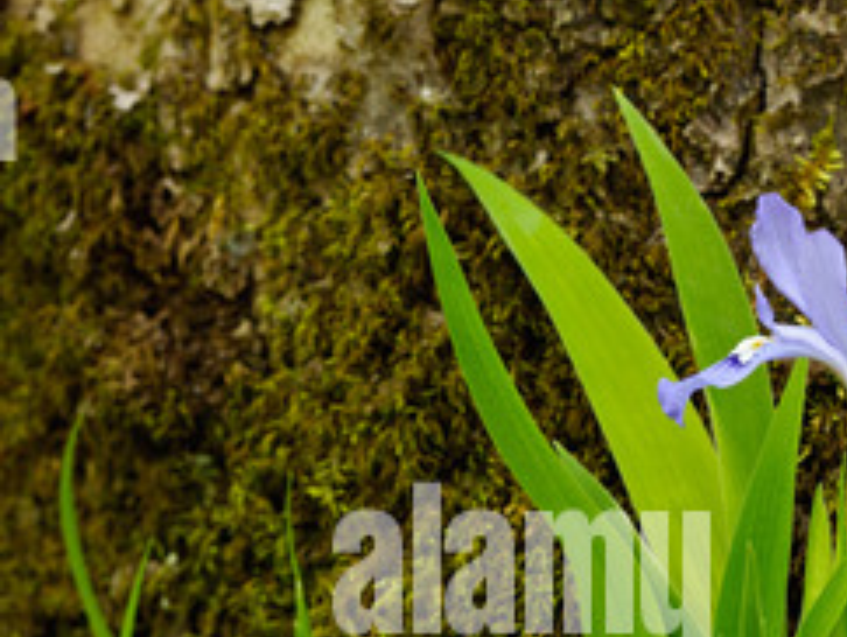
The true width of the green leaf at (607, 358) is 14 mm.
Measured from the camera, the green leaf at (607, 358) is 429 mm away.
